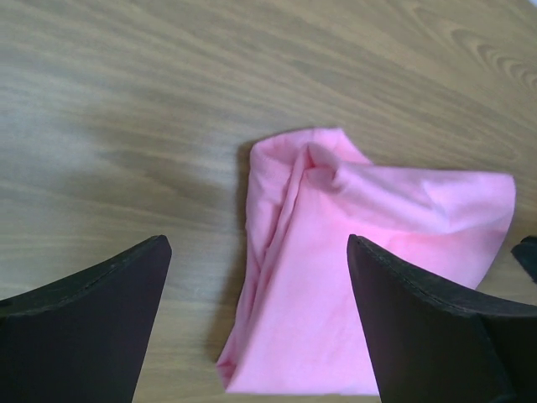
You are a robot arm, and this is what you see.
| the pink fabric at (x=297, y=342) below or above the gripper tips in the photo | Below |
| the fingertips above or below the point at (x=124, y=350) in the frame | Above |
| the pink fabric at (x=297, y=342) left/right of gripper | Right |
